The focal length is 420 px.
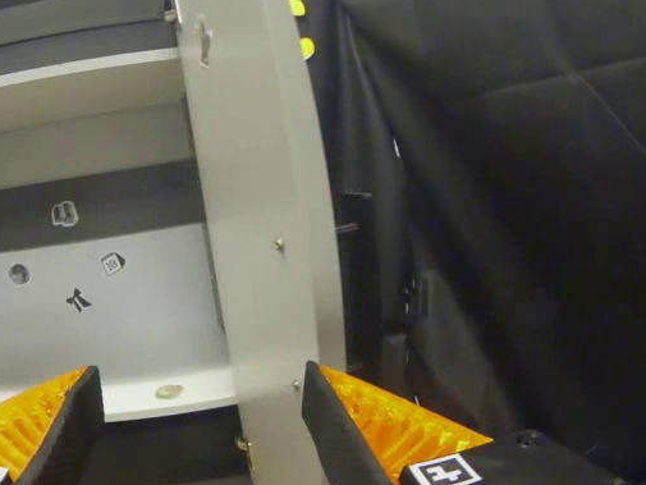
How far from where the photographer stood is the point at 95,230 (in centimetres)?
60.3

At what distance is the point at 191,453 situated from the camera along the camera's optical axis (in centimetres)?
66.5

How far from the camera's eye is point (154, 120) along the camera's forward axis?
24.56 inches

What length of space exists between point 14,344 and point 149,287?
280 mm

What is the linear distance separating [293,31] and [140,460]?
0.81 m

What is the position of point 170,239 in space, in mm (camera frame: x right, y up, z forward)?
(-257, 2, 666)

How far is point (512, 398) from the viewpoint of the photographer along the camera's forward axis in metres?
0.92

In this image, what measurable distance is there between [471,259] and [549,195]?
0.32 meters

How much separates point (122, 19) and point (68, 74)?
29.8 cm

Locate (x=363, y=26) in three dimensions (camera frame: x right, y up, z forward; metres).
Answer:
(0.160, 0.687, 1.040)

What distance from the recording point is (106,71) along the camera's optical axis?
35.2 centimetres

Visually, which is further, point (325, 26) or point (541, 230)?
point (325, 26)

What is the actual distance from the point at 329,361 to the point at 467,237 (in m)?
0.87

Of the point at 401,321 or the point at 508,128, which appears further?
the point at 401,321

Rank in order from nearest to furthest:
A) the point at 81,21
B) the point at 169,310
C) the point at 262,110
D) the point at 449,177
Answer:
the point at 262,110
the point at 81,21
the point at 169,310
the point at 449,177

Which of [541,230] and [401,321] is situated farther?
[401,321]

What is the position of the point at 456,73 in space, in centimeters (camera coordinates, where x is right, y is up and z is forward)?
(32.3, 40.4, 82.3)

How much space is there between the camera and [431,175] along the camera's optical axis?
1.03m

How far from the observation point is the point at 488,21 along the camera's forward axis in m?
0.69

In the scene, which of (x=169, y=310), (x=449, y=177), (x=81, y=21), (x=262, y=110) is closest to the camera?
(x=262, y=110)

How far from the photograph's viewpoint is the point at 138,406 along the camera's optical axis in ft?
1.44

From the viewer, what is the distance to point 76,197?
0.58 m

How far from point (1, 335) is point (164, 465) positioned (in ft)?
1.35
